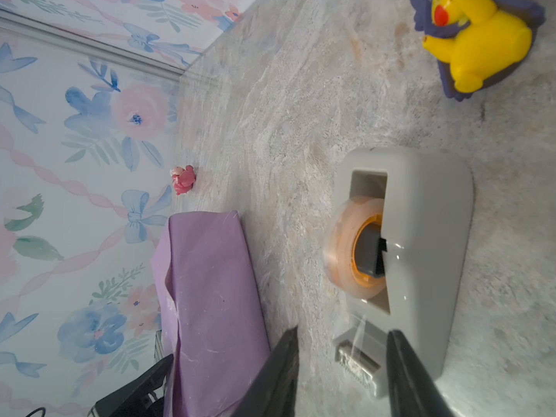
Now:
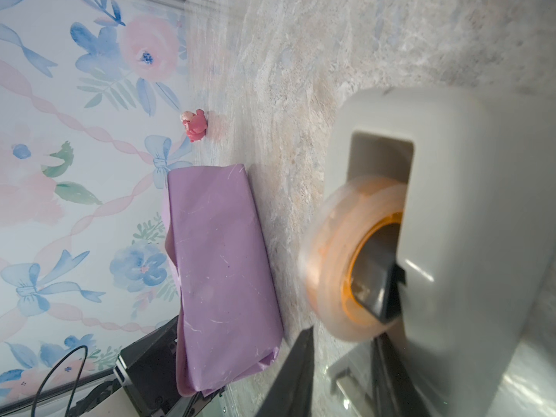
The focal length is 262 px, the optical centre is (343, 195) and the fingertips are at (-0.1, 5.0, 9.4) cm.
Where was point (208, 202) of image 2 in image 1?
[207, 242]
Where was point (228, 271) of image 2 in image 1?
[223, 305]
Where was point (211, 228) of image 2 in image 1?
[208, 266]
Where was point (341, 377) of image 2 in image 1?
[343, 346]
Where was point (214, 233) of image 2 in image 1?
[212, 270]
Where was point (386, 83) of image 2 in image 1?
[365, 145]
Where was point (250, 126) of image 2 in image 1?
[246, 178]
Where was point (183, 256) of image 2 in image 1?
[181, 291]
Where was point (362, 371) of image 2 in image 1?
[356, 334]
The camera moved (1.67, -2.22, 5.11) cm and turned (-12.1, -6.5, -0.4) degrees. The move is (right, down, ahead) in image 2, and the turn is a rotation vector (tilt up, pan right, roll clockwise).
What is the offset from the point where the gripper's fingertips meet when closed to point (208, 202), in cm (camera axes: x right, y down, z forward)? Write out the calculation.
Match in image 1: (207, 242)
Lens distortion: small
Without the rotation = (207, 242) rotated by (12.1, 6.5, 0.4) degrees = (244, 184)
Disparity in x = 244 - 208 = 36 px
Pixels from centre = 244 - 343 = -99 px
Depth = (focal length * move right - pixels from centre * move ahead) / disparity = (262 * 1.67 - (-99) * 5.11) / 36 = (437.54 - (-505.89)) / 36 = 943.43 / 36 = 26.2 cm
Right of the camera = (x - centre x) * depth / focal length = (208 - 343) * 26.2 / 262 = -13.5 cm
Down from the camera = (y - centre y) * depth / focal length = (202 - 195) * 26.2 / 262 = 0.7 cm
From the fingertips = (right, down, depth) - fingertips = (-13.5, 0.7, 26.2) - (-0.1, 5.0, 9.4) = (-13.4, -4.3, 16.8) cm
Would the fingertips close on that exact spot? no
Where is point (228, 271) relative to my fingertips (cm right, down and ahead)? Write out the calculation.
Match in image 1: (223, 305)
Lens distortion: small
Without the rotation = (223, 305) rotated by (12.1, 6.5, 0.4) degrees = (263, 241)
Disparity in x = 263 - 228 = 35 px
Pixels from centre = 263 - 343 = -80 px
Depth = (focal length * move right - pixels from centre * move ahead) / disparity = (262 * 1.67 - (-80) * 5.11) / 35 = (437.54 - (-408.8)) / 35 = 846.34 / 35 = 24.2 cm
Right of the camera ~ -10.7 cm
Down from the camera ~ 6.6 cm
From the fingertips = (right, down, depth) - fingertips = (-10.7, 6.6, 24.2) - (-0.1, 5.0, 9.4) = (-10.6, 1.6, 14.8) cm
Would the fingertips close on that exact spot? no
